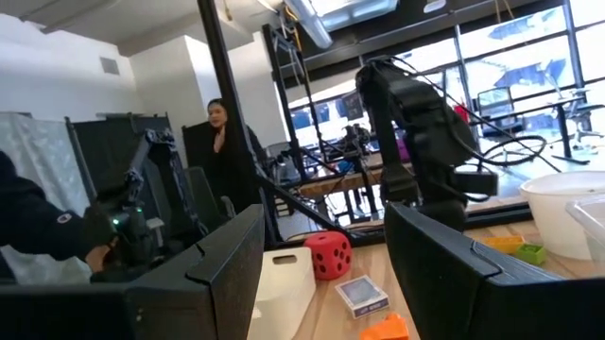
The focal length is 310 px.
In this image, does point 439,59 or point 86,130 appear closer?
point 86,130

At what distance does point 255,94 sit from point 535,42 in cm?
389.1

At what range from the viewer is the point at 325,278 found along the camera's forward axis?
643mm

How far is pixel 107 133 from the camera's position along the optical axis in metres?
3.19

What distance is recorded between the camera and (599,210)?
1.542ft

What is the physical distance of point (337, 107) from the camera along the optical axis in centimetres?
441.2

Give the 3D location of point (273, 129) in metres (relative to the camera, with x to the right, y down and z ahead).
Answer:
(-0.388, -0.567, 4.462)

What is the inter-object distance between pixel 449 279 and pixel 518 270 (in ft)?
0.04

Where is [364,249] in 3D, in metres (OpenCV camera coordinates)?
(0.157, 0.198, 0.758)

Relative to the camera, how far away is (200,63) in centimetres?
442.6

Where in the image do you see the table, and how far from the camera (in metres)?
(326, 307), 0.547 metres

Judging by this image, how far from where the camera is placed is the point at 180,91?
4294 millimetres

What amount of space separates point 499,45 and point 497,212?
457.2 cm

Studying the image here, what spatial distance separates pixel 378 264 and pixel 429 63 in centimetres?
465.4

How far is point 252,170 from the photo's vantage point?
80.2 centimetres

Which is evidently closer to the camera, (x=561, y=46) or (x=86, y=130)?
(x=86, y=130)

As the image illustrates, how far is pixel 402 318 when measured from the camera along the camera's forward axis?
41.9 cm

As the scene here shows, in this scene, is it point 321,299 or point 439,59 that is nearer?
point 321,299
